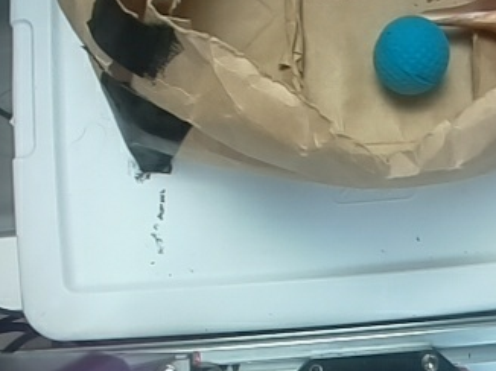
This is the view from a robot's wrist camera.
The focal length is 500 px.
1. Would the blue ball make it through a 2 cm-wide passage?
no
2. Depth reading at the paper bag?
15.7 cm
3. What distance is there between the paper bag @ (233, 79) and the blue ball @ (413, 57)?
12.8 cm
